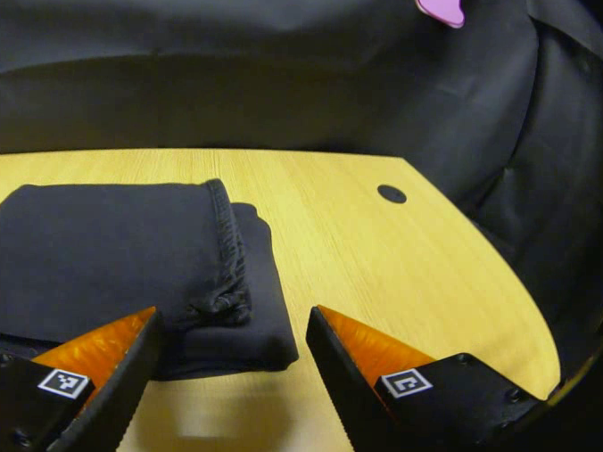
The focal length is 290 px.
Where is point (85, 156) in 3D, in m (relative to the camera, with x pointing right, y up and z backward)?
(-0.332, 0.120, -0.337)

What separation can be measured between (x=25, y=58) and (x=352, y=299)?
1.843 ft

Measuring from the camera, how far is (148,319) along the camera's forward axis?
125mm

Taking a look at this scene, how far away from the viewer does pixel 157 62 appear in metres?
0.278

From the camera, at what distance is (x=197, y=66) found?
0.302 meters

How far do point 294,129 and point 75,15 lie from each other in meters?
0.393

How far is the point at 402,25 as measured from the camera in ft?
1.074

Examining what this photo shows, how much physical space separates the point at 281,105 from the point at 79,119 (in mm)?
312

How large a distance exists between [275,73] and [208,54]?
3.91 inches

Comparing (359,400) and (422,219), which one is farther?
(422,219)

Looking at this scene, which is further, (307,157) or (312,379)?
(307,157)

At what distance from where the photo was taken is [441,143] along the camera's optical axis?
548mm

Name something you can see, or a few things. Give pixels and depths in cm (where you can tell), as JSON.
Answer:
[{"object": "dark jeans", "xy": [91, 267]}, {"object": "wooden table", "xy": [441, 277], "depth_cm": 34.7}]

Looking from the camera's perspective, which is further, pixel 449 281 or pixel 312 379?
pixel 449 281

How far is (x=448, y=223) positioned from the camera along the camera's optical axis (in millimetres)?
447

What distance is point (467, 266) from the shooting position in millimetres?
379

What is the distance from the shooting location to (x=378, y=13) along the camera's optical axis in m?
0.304

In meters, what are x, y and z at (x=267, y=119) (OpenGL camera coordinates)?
(-0.048, 0.185, -0.409)
